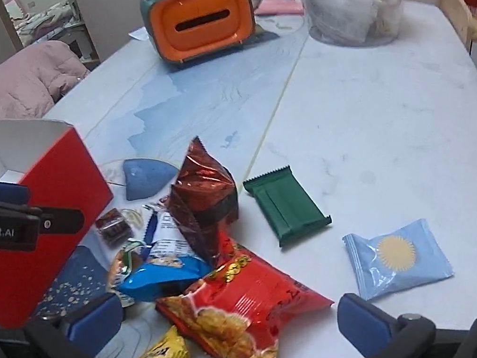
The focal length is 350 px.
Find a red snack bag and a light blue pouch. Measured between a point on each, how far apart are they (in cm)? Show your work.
Red snack bag: at (234, 311), depth ≈ 21.5 cm
Light blue pouch: at (407, 258), depth ≈ 25.9 cm
Offset in the image plane ≈ 14.4 cm
Depth offset = 25.9 - 21.5 = 4.4 cm
Straight-line distance = √(offset in the image plane² + depth offset²) = √(14.4² + 4.4²) = 15.1 cm
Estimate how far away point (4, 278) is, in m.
0.282
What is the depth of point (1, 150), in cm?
47.0
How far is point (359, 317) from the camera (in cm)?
11.1
